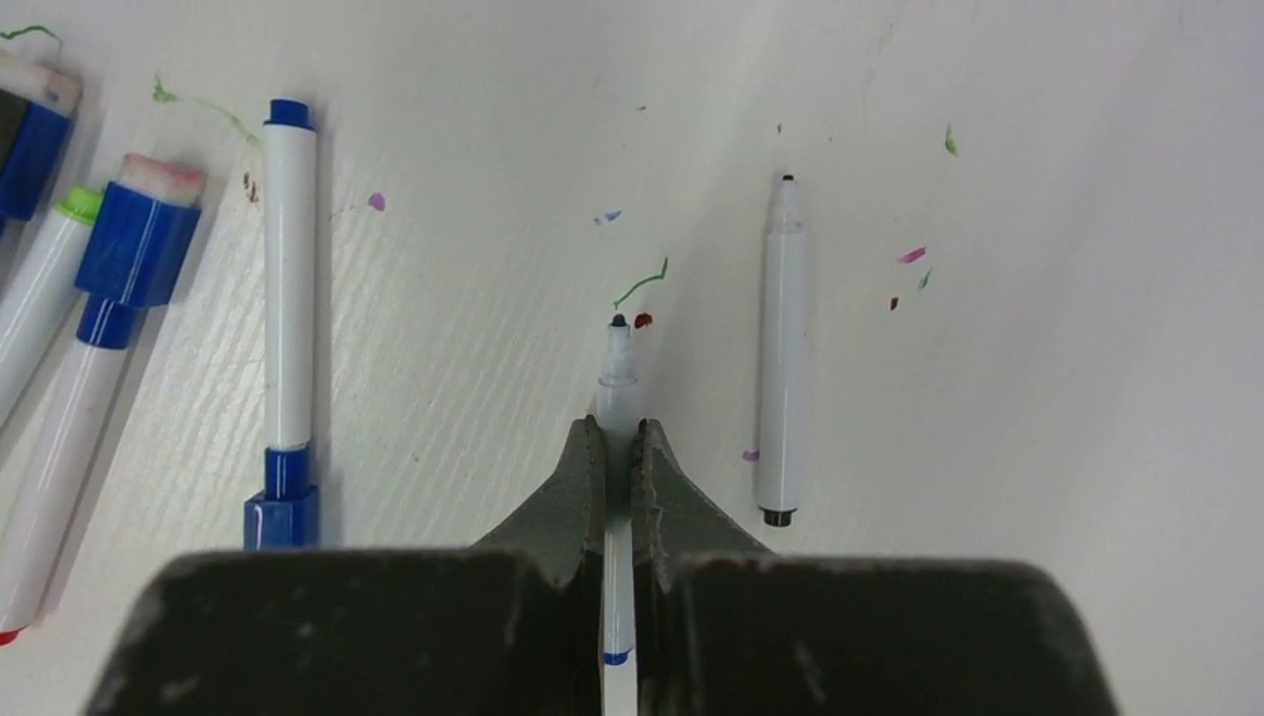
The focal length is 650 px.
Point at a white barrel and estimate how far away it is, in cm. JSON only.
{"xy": [286, 140], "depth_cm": 13.1}
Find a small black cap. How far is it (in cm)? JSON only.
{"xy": [774, 518], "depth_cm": 15.9}
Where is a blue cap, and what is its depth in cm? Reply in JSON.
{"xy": [142, 231], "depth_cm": 12.7}
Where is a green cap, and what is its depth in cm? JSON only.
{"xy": [81, 205], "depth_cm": 12.8}
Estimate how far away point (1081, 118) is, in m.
0.163
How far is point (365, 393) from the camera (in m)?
0.148
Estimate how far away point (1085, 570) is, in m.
0.182
